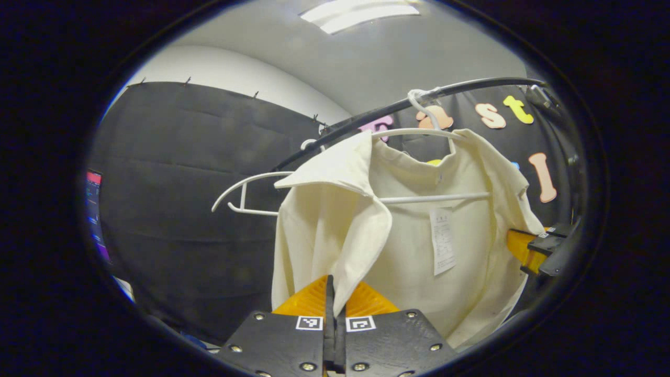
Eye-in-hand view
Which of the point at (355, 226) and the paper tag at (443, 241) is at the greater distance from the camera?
paper tag at (443, 241)
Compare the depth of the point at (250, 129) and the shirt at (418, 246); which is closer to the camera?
shirt at (418, 246)
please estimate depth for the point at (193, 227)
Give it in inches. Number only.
24.4
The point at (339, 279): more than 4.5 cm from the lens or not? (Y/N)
Y
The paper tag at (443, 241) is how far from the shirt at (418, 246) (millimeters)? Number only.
43
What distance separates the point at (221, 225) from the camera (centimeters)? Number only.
74.3
